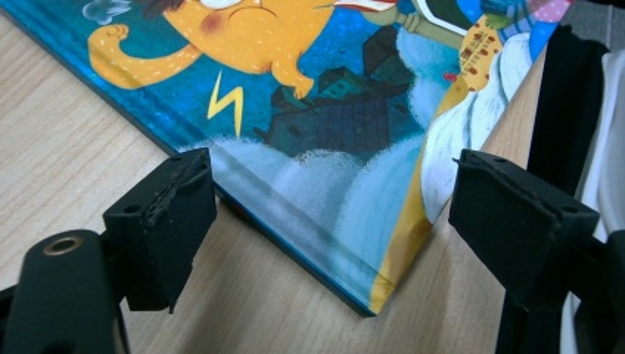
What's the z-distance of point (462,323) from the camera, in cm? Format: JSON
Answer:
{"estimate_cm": 10.2}
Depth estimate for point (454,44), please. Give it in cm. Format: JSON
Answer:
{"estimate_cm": 14.6}
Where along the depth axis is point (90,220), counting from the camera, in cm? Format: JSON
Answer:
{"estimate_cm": 9.8}
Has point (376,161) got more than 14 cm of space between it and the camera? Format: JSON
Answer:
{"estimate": false}
